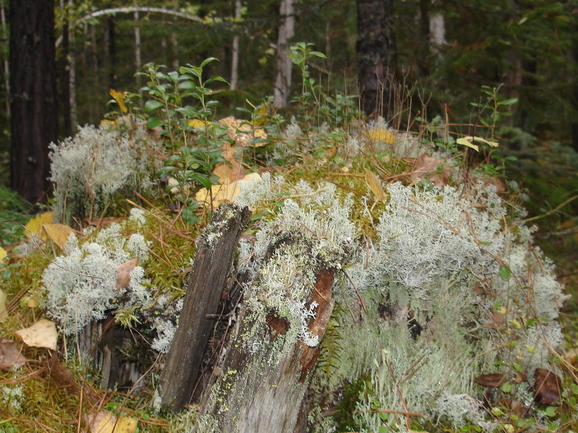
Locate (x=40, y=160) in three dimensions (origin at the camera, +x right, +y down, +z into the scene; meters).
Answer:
(-2.49, -0.56, 5.27)

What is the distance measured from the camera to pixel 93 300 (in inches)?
94.6

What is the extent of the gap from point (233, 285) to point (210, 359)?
332mm

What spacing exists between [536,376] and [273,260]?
1.53 metres

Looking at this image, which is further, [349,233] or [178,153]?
[178,153]

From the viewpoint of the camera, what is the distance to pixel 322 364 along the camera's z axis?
2299mm

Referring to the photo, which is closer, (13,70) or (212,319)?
(212,319)

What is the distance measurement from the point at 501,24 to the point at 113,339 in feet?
16.1

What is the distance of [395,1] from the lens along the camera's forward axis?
733 cm

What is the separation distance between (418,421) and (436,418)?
13cm

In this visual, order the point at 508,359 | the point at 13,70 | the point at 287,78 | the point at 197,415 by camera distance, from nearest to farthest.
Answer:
the point at 197,415 < the point at 508,359 < the point at 13,70 < the point at 287,78

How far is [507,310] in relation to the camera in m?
2.54

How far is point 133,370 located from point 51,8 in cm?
425

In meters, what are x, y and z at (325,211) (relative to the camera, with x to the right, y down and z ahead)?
(0.17, -0.02, 2.31)

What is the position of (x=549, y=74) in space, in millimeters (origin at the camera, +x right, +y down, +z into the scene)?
(5636, -3075, 10924)

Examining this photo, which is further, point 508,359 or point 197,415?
point 508,359

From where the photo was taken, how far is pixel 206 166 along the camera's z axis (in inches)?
103

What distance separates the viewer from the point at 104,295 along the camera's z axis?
7.83 ft

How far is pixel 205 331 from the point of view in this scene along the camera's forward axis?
2.20 metres

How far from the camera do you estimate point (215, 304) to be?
2.18 m

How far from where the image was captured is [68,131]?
10.6 m

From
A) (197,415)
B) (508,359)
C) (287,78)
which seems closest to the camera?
(197,415)

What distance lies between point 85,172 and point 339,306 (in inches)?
69.7
